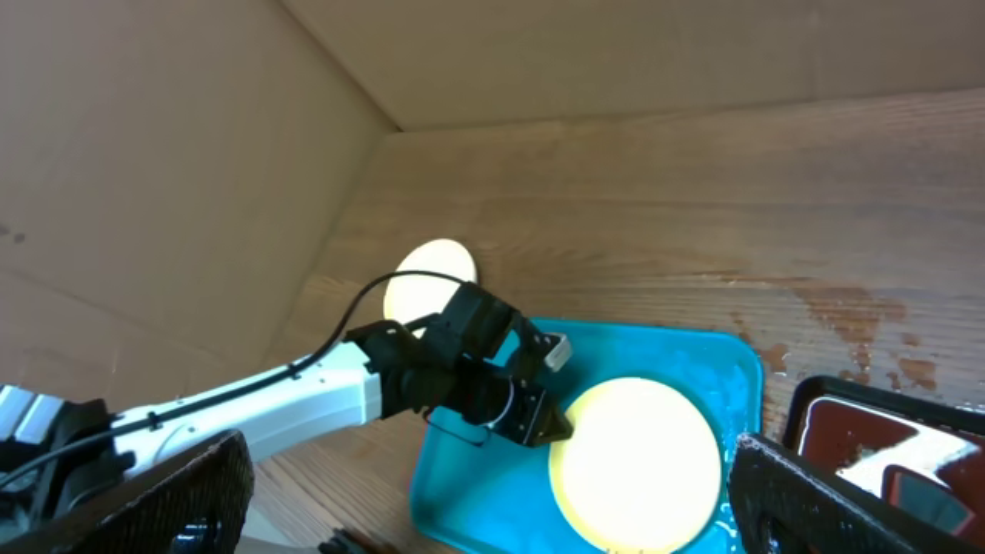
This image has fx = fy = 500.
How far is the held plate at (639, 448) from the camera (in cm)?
54.3
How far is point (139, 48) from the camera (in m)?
0.809
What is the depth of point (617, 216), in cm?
72.7
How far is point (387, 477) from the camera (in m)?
0.726
